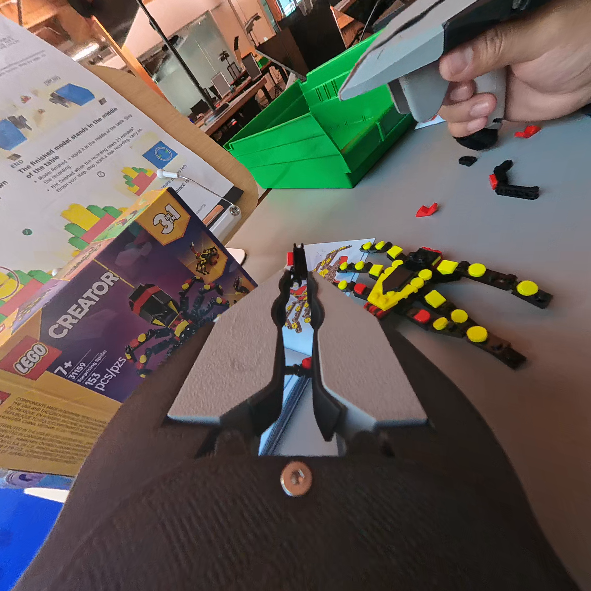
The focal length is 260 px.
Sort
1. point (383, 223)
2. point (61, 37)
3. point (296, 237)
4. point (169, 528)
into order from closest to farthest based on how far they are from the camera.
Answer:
1. point (169, 528)
2. point (383, 223)
3. point (296, 237)
4. point (61, 37)

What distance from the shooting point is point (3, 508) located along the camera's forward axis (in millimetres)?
189

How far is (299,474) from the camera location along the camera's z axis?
5.2 cm

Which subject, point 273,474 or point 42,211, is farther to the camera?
point 42,211

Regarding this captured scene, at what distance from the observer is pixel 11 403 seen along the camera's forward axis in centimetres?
15.2

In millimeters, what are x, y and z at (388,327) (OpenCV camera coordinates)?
(34, 11, 92)

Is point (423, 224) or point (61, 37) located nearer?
point (423, 224)

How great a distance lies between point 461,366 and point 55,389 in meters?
0.245

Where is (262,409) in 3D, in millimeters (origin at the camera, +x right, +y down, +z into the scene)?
(-9, 31, 70)

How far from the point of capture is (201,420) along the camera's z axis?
64mm

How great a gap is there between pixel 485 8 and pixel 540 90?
94 millimetres

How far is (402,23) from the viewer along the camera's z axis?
17.4cm

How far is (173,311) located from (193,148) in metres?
0.226

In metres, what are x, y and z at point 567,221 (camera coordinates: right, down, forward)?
(0.174, -0.047, 0.163)

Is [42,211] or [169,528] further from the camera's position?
[42,211]

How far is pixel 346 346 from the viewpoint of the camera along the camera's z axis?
0.085 meters

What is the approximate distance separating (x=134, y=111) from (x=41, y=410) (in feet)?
1.043

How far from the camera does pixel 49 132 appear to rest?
26.6cm

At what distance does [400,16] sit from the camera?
7.14 inches

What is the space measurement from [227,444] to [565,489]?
13.4 centimetres

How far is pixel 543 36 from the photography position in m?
0.158

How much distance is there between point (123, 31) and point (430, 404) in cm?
731.6

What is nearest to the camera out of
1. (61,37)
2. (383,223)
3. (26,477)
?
(26,477)
